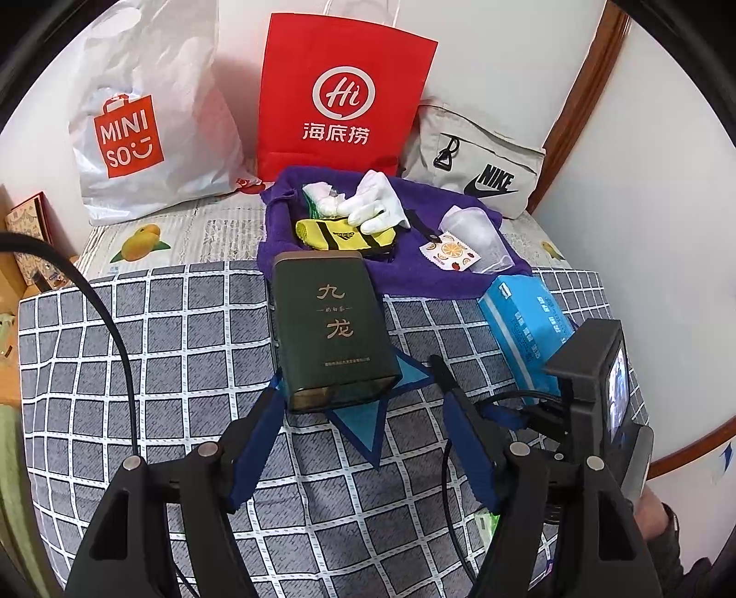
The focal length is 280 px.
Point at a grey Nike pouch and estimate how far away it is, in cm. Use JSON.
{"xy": [474, 161], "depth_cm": 41.0}
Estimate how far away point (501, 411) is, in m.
0.223
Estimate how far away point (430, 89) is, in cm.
41.6
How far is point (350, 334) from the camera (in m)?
0.196
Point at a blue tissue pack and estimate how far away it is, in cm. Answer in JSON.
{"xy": [525, 327], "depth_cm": 26.6}
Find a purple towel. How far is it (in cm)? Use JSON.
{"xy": [391, 272], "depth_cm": 27.8}
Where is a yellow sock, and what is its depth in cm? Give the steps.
Location: (345, 235)
Edges: (295, 233), (395, 239)
Size in pixels = √((395 - 295)² + (239 - 233)²) = 100 px
True size ≈ 11.2 cm
Distance from the camera = focal length · true size / size in pixels = 280 · 11.2 / 100 = 31.4 cm
